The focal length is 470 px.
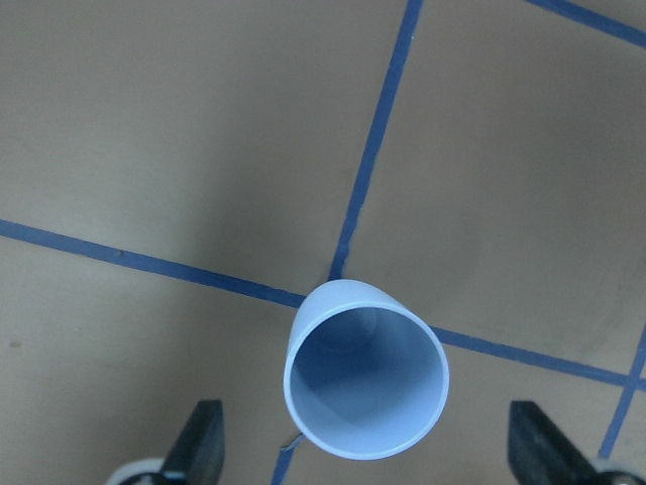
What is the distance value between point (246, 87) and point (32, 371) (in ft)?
0.75

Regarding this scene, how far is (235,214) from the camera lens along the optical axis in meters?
0.30

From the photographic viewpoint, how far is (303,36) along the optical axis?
29.0 cm

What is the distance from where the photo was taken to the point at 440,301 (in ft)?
1.07

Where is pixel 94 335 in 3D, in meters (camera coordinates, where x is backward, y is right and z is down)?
(-0.303, -0.150, 0.059)

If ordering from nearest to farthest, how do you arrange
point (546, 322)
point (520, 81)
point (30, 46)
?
1. point (30, 46)
2. point (520, 81)
3. point (546, 322)

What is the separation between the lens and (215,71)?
288 millimetres

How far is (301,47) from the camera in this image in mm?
291

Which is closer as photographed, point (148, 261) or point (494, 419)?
point (148, 261)

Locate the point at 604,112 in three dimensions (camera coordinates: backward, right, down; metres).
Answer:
(-0.320, 0.191, -0.090)

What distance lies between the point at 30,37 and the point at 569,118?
344mm

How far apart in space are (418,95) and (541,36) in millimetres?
91

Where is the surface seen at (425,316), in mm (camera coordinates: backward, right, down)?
(-326, 69, 50)

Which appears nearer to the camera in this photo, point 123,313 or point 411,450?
point 123,313

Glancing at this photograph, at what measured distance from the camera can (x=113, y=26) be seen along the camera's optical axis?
0.28 metres

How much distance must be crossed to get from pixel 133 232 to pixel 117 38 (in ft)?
0.38

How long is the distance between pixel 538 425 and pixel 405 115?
8.74 inches

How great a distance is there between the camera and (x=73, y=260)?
0.29m

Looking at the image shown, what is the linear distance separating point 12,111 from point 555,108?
1.129 ft

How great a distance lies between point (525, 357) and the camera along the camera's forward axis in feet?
1.11

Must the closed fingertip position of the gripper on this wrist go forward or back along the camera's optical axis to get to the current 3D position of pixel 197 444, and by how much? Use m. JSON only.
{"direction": "back", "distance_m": 0.042}

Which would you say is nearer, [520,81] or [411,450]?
[520,81]

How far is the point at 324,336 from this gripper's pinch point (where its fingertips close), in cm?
15.9

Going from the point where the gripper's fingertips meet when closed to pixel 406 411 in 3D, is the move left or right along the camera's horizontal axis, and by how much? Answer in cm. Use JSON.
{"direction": "right", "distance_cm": 3.0}

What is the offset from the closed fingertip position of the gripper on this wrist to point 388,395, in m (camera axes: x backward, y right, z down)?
(-0.107, 0.023, 0.029)

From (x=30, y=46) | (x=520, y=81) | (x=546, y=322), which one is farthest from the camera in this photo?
(x=546, y=322)

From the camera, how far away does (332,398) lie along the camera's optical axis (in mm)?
269
